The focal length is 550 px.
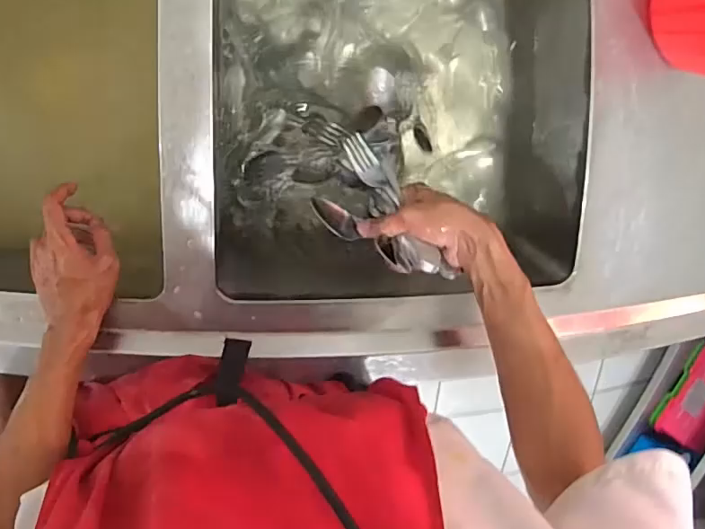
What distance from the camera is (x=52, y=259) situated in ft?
1.50

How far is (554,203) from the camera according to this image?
2.136ft

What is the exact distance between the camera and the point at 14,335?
0.50m

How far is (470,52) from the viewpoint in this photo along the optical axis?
68.7cm

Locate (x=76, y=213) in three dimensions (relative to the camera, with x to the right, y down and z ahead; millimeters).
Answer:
(-280, -46, 512)

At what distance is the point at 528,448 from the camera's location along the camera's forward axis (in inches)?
17.62

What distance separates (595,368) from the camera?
68.20 inches

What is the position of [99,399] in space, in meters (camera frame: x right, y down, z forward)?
(-0.242, 0.142, 0.495)

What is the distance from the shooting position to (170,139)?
1.572 feet

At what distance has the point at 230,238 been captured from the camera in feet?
2.13

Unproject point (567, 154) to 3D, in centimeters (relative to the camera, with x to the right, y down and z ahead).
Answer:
(25.3, -11.7, 60.0)

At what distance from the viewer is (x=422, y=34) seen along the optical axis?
26.86 inches
